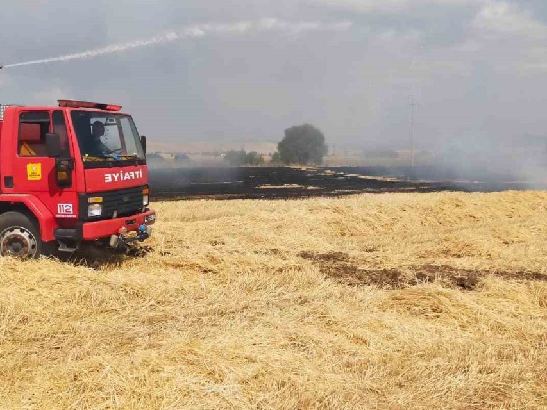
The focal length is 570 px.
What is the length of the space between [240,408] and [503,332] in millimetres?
3742

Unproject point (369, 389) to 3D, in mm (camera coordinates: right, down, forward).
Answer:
(855, 1644, 5163)

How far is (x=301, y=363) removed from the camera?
5532 mm

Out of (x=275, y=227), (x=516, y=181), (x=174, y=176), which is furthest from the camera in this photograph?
(x=174, y=176)

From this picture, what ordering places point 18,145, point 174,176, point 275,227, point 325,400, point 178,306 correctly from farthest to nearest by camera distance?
point 174,176
point 275,227
point 18,145
point 178,306
point 325,400

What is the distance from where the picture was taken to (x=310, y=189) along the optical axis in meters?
33.5

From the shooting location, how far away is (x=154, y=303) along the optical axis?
7.73 metres

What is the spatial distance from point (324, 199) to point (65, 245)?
14500mm

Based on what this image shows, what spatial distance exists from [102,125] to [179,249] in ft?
9.35

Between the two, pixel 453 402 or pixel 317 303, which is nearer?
pixel 453 402

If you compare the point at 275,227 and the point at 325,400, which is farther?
the point at 275,227

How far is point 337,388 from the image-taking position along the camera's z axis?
5.03 metres

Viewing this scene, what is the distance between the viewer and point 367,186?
116 feet

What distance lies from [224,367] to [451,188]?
3206 centimetres

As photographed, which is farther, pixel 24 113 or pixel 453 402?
pixel 24 113

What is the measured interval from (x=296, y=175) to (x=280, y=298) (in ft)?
137

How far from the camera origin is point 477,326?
700 cm

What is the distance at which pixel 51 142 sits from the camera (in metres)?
8.60

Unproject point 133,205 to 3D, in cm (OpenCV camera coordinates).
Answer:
(-244, 1, 986)

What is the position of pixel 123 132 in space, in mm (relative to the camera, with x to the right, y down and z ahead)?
(-2653, -1275, 10012)

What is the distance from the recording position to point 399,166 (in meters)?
73.1

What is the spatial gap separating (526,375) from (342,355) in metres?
1.73

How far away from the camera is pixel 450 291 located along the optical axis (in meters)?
8.13
